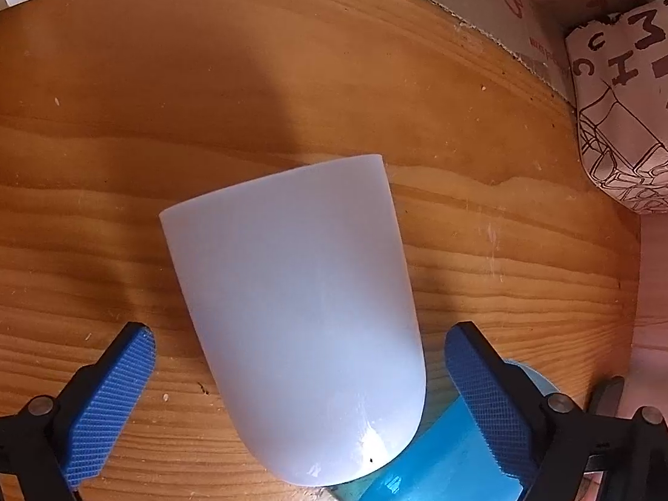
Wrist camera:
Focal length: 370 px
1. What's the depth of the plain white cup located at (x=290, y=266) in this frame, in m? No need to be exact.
0.08 metres
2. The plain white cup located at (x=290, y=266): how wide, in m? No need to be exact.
0.06 metres
